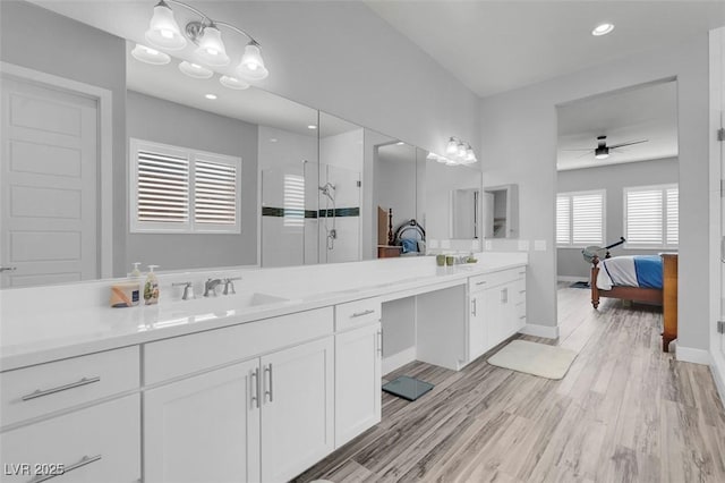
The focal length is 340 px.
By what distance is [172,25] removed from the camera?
149 cm

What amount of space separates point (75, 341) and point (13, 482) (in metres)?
0.34

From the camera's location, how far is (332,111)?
2361 mm

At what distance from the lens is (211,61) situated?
66.7 inches

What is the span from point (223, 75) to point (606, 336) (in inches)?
180

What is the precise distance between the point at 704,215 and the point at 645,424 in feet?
6.97

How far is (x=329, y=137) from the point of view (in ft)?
7.59

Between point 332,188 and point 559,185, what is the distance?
8233 mm

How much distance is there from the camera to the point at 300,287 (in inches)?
82.5

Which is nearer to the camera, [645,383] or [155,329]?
[155,329]

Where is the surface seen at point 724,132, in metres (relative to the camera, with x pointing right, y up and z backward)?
(2.96, 0.90, -2.82)

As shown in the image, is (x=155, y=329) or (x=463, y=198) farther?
(x=463, y=198)

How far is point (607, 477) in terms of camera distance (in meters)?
1.61

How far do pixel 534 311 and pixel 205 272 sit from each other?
365cm

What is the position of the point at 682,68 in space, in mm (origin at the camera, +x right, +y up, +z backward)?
(2996, 1617, -3229)

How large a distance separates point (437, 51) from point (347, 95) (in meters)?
1.42

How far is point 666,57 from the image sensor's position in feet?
10.8

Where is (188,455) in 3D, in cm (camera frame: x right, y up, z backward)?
(-58, -72, -116)

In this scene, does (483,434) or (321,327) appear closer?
(321,327)

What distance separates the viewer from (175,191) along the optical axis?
5.30 ft

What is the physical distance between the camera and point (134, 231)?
1499 millimetres

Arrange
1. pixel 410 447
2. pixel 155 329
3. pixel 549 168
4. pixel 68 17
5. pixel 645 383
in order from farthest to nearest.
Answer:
1. pixel 549 168
2. pixel 645 383
3. pixel 410 447
4. pixel 68 17
5. pixel 155 329

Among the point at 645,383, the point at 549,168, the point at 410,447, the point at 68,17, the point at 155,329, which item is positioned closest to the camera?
the point at 155,329
